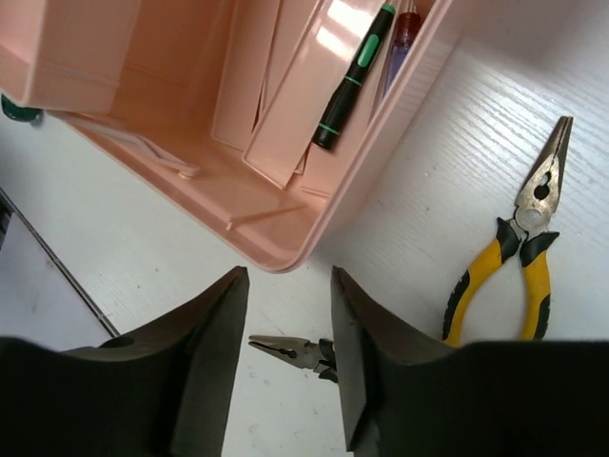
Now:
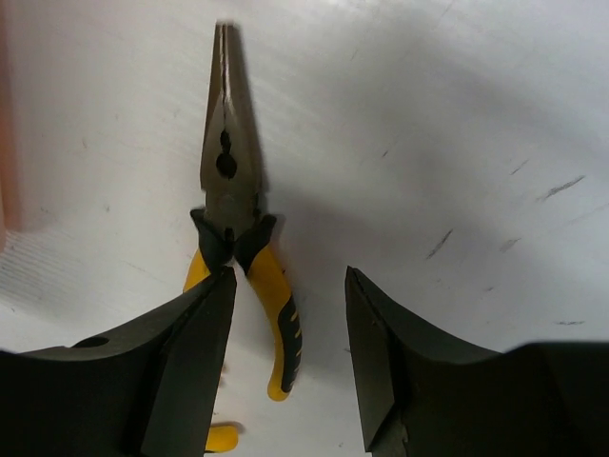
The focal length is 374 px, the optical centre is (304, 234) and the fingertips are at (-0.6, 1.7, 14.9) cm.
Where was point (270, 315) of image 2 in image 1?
[535, 299]
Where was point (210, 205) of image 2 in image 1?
[519, 215]
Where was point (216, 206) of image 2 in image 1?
[523, 216]
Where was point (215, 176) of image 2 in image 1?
[530, 197]
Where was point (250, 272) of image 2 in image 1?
[531, 265]
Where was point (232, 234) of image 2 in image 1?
[527, 236]
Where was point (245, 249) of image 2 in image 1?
[532, 249]
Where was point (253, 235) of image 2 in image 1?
[540, 240]
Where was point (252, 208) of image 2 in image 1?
[548, 222]
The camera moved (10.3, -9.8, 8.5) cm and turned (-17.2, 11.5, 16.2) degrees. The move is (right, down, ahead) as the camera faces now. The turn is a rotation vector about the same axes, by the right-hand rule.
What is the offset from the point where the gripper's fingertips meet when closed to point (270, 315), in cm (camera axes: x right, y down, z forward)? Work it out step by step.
Match in image 1: (535, 299)
Lens distortion: small
Without the rotation = (535, 299) rotated by (17.2, -11.5, -16.2) degrees = (438, 134)
Shift in y = 134 − 315 = -181 px
Pixels from centre = 134 − 234 = -100 px
Depth = (focal length × move down − pixels from centre × move ahead) / shift = (374 × (-9.8) − (-100) × 8.5) / (-181) = (-3665.2 − (-850)) / (-181) = -2815.2 / (-181) = 15.6 cm
Right of the camera = (x − centre x) × depth / focal length = (270 − 304) × 15.6 / 374 = -1.4 cm
Down from the camera = (y − centre y) × depth / focal length = (315 − 234) × 15.6 / 374 = 3.4 cm
From the fingertips = (right, down, depth) − fingertips = (-1.4, 3.4, 15.6) − (-0.6, 1.7, 14.9) = (-0.8, 1.7, 0.7) cm
Between the fingers? maybe
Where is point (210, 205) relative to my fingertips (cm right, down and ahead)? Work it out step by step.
Match in image 1: (519, 215)
Lens distortion: small
Without the rotation = (519, 215) rotated by (17.2, -11.5, -16.2) degrees = (413, 55)
Shift in x = 413 − 210 = 203 px
Pixels from centre = 413 − 304 = 109 px
Depth = (focal length × move right − pixels from centre × move ahead) / shift = (374 × 10.3 − 109 × 8.5) / 203 = (3852.2 − 926.5) / 203 = 2925.7 / 203 = 14.4 cm
Right of the camera = (x − centre x) × depth / focal length = (210 − 304) × 14.4 / 374 = -3.6 cm
Down from the camera = (y − centre y) × depth / focal length = (205 − 234) × 14.4 / 374 = -1.1 cm
From the fingertips = (right, down, depth) − fingertips = (-3.6, -1.1, 14.4) − (-0.6, 1.7, 14.9) = (-3.0, -2.8, -0.5) cm
Between the fingers? no
